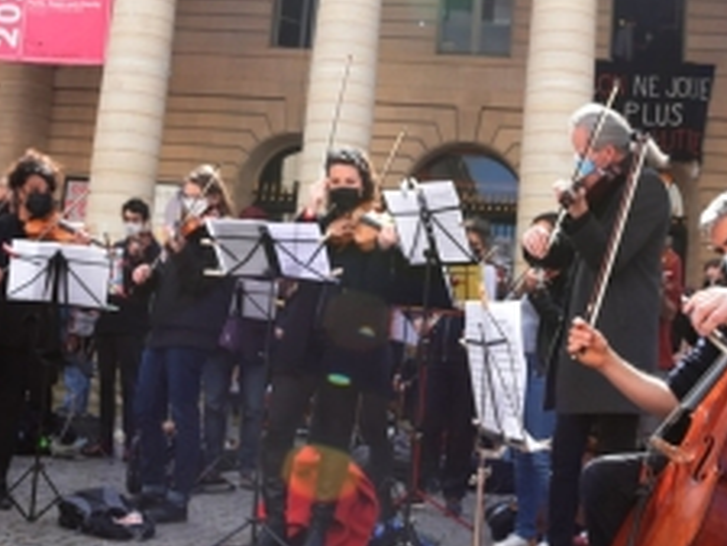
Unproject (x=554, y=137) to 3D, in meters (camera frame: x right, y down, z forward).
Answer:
(2.69, -1.92, 16.31)

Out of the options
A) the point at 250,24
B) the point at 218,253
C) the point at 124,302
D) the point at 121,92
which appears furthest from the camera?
the point at 250,24

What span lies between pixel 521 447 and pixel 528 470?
58cm

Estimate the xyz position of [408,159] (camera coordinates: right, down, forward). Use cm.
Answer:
(81, -204, 2084)

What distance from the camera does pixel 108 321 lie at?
1162cm

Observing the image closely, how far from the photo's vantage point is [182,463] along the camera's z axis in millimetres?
8160

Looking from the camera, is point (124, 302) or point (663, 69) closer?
point (124, 302)

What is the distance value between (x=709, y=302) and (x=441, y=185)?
3044 mm

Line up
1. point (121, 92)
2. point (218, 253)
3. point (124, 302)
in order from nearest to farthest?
point (218, 253) → point (124, 302) → point (121, 92)

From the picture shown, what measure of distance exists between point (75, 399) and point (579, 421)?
862cm

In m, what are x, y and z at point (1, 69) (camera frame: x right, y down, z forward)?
(-6.68, -3.77, 21.50)

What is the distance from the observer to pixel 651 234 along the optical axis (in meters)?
5.72

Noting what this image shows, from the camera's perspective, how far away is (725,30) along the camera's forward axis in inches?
795

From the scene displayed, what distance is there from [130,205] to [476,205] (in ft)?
29.4

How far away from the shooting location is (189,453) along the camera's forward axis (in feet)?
26.7

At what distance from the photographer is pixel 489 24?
2100 cm

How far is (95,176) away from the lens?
17.8 m

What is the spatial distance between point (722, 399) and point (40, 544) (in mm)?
4539

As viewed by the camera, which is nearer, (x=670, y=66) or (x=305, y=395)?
(x=305, y=395)

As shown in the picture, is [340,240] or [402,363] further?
[402,363]

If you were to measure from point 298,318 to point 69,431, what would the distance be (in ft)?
19.2

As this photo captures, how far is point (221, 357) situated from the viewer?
933 centimetres

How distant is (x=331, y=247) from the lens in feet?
24.5
